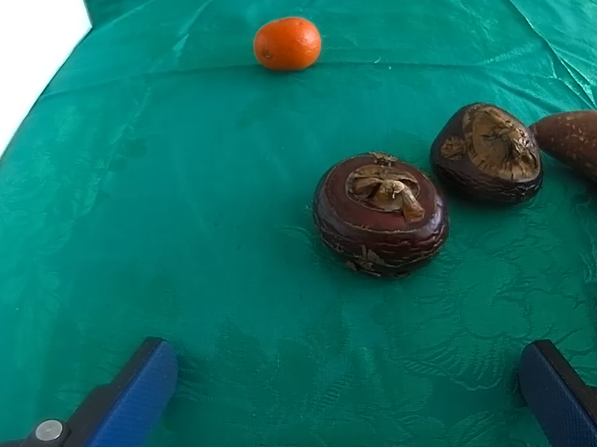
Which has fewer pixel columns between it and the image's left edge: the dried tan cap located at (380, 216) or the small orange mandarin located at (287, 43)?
the small orange mandarin
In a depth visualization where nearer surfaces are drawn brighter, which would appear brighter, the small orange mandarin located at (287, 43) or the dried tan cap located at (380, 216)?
the dried tan cap
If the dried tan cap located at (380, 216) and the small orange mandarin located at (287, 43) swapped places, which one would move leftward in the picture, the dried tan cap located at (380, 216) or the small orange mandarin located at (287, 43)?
the dried tan cap
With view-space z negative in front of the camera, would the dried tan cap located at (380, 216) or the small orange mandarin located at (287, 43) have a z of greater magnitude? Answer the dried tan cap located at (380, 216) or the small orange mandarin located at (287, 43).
the small orange mandarin
